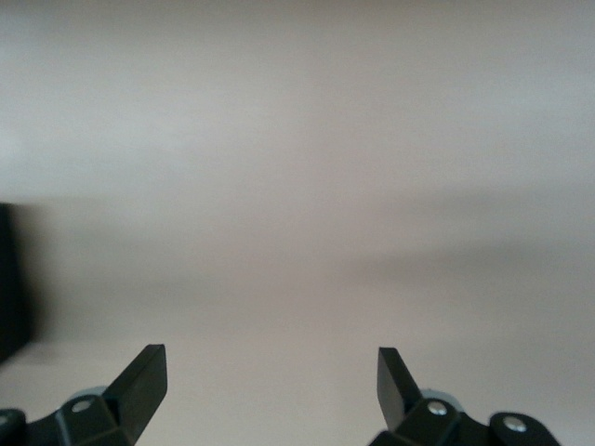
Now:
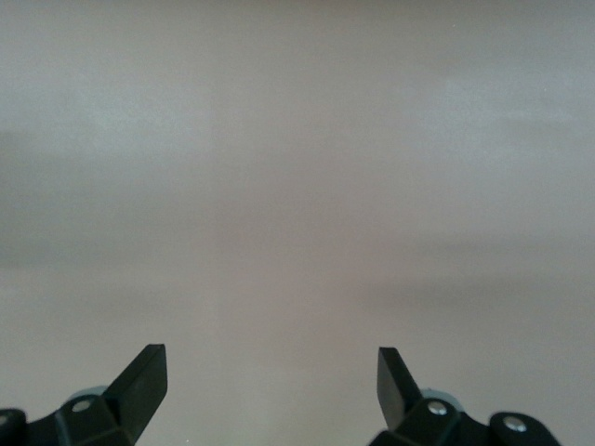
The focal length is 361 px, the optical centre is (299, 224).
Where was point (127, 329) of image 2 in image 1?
[235, 400]
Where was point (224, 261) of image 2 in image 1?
[341, 323]
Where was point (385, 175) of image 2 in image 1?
[535, 211]
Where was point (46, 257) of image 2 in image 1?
[142, 328]
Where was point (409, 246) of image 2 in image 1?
[567, 294]
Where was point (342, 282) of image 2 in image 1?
[482, 339]
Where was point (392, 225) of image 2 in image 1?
[545, 270]
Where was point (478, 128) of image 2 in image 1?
out of view
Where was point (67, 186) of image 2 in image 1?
[160, 250]
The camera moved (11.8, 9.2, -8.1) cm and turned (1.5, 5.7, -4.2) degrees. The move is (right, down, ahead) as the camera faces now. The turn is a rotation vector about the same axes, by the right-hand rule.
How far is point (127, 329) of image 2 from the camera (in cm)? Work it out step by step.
Match in image 1: (235, 400)
Lens distortion: small
Corrected for the turn = (235, 400) rotated by (-1.5, -5.7, 4.2) degrees = (182, 410)
Shift in y = 410 - 329 = 81 px
Pixels from centre = 410 - 224 = 186 px
Depth = (focal length * move down - pixels from centre * move ahead) / shift = (361 * 9.2 - 186 * (-8.1)) / 81 = (3321.2 - (-1506.6)) / 81 = 4827.8 / 81 = 59.6 cm
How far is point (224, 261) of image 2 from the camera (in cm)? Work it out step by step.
Match in image 1: (341, 323)
Lens distortion: small
Corrected for the turn = (341, 323) rotated by (-1.5, -5.7, 4.2) degrees = (297, 334)
Shift in x = 297 - 224 = 73 px
Pixels from centre = 297 - 299 = -2 px
Depth = (focal length * move right - pixels from centre * move ahead) / shift = (361 * 11.8 - (-2) * (-8.1)) / 73 = (4259.8 - 16.2) / 73 = 4243.6 / 73 = 58.1 cm
